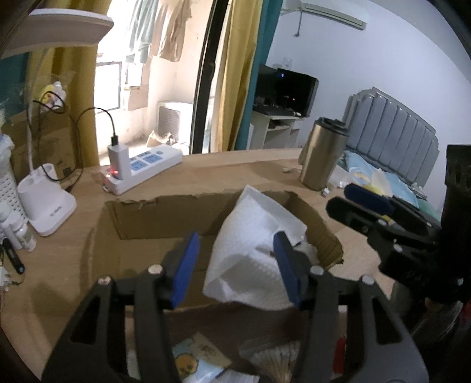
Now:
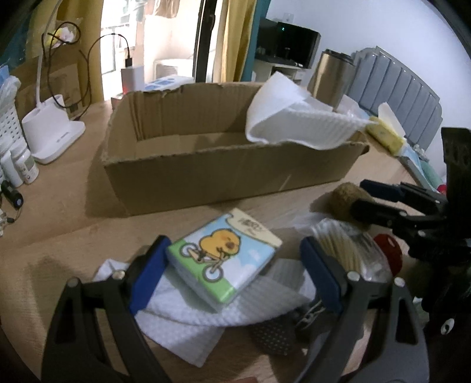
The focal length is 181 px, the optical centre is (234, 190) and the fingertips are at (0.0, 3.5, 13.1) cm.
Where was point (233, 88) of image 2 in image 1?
[208, 197]
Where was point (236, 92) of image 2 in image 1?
[211, 201]
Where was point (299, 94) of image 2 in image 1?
[267, 228]
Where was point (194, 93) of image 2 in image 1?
[169, 203]
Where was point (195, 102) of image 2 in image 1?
[171, 211]
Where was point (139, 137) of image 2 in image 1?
[122, 237]
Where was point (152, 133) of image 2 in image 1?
[133, 235]
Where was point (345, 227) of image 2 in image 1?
[286, 354]
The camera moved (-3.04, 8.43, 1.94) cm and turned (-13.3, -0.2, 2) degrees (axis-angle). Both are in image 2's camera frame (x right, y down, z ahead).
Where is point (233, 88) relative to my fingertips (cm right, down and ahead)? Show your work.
Same point in image 1: (208, 197)
Lens distortion: too large to triangulate
Depth ≈ 19.7 cm
Right of the camera ≈ -0.1 cm
Down from the camera ≈ -12.5 cm
Offset = (right, down, depth) − fingertips = (-0.1, -12.5, 19.7) − (0.0, 3.5, 13.1) = (-0.1, -16.0, 6.6) cm
Would the fingertips close on that exact spot? no
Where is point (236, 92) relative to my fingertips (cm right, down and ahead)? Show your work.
Same point in image 1: (211, 201)
Lens distortion: too large to triangulate
Depth ≈ 20.2 cm
Right of the camera ≈ 0.3 cm
Down from the camera ≈ -12.1 cm
Offset = (right, down, depth) − fingertips = (0.3, -12.1, 20.2) − (0.0, 3.5, 13.1) = (0.3, -15.6, 7.1) cm
Would the fingertips close on that exact spot? no
